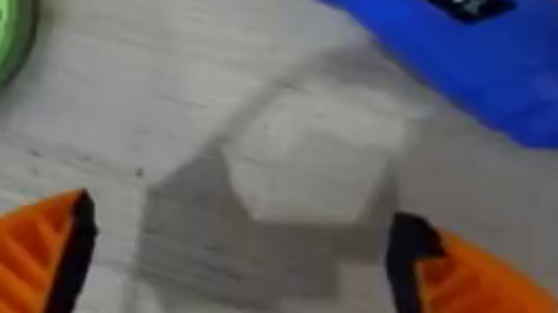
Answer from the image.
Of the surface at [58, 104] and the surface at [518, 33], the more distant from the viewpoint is the surface at [58, 104].
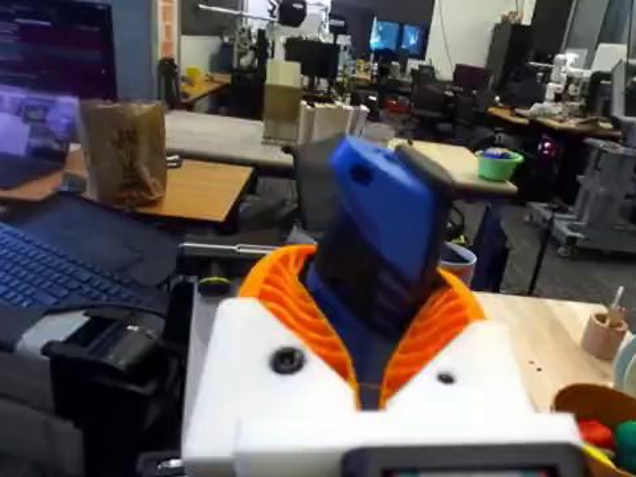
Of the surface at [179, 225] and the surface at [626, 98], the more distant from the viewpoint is the surface at [626, 98].
